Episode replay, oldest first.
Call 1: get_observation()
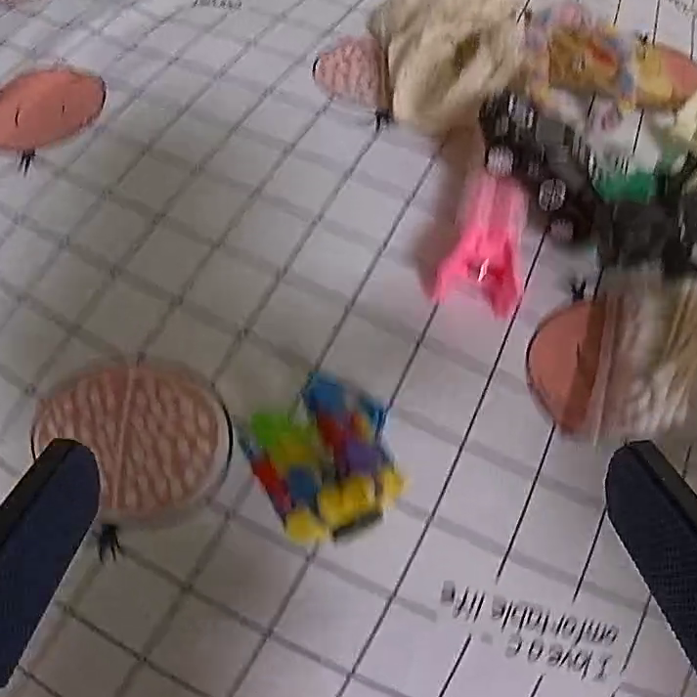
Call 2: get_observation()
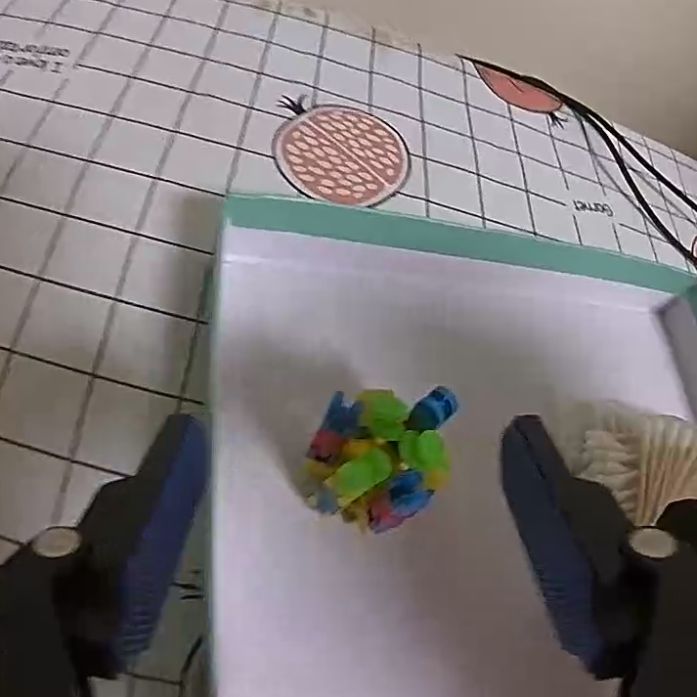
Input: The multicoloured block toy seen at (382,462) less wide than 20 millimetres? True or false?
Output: False.
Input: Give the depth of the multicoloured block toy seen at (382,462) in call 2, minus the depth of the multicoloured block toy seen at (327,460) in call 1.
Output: -37 millimetres.
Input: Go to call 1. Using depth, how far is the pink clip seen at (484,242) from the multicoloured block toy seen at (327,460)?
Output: 97 millimetres.
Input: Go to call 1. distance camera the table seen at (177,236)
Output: 227 millimetres.
